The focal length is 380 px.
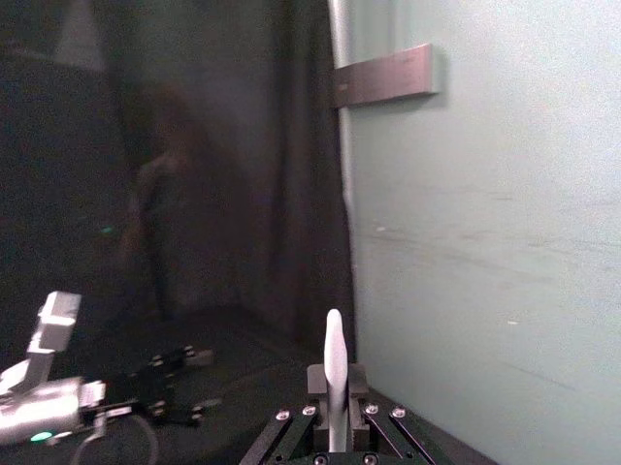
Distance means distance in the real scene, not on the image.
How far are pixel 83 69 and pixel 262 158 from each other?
0.40 meters

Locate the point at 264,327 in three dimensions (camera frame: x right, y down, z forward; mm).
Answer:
(-102, 212, 856)

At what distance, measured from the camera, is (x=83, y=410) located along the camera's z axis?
1.385 feet

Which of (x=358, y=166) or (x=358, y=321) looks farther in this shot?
(x=358, y=321)

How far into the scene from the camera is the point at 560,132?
0.60 metres

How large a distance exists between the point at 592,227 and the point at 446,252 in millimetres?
266

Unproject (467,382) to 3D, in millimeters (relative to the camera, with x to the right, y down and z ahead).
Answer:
(341, 324, 823)

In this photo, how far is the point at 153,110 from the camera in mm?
795

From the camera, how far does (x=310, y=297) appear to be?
102.9cm

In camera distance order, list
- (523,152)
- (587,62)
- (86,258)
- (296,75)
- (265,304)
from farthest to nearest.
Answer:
(265,304)
(296,75)
(86,258)
(523,152)
(587,62)

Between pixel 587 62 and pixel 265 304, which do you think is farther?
pixel 265 304

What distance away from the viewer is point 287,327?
1042mm

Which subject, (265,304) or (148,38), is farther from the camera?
(265,304)

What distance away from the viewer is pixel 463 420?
0.85 m

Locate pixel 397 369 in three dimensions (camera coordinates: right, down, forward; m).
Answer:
(0.225, 0.351, 0.979)

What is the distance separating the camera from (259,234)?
965 millimetres

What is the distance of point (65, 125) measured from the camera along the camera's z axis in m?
0.73

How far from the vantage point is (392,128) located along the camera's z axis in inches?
33.45

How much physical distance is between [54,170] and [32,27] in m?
0.25

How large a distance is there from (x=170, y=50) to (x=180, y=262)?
46.4cm

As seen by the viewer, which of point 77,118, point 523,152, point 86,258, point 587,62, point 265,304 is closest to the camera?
point 587,62

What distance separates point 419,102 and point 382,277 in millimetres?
423

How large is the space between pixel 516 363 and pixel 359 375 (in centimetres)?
72.0
